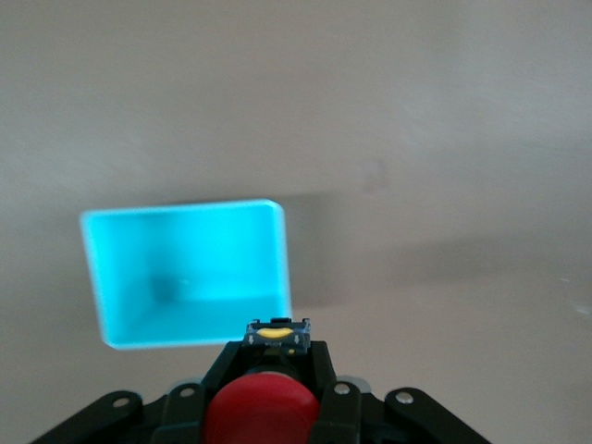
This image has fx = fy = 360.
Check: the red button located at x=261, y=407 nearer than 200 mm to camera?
Yep.

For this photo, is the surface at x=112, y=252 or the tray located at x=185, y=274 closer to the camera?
The surface at x=112, y=252.

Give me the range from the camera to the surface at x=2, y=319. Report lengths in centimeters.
Around 34.7 cm.

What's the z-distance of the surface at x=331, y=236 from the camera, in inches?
Around 13.0 in.

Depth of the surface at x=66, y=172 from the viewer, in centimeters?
Around 32.1 cm.

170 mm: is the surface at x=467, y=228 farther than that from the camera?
Yep.

